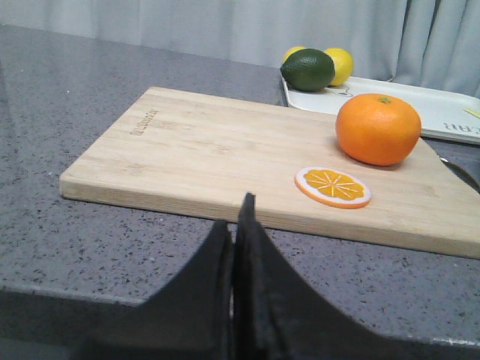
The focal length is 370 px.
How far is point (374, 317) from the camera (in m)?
0.198
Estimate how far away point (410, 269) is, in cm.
24.0
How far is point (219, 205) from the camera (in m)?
0.252
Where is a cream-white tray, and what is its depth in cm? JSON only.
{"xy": [445, 120], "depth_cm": 57.4}
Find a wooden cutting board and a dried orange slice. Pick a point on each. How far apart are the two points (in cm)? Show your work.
Wooden cutting board: pixel (184, 153), depth ≈ 30.7 cm
Dried orange slice: pixel (334, 187), depth ≈ 28.3 cm
Gap in the image plane ≈ 12.2 cm
Depth gap = 30.7 - 28.3 = 2.4 cm
Distance = √(gap in the image plane² + depth gap²) = √(12.2² + 2.4²) = 12.4 cm
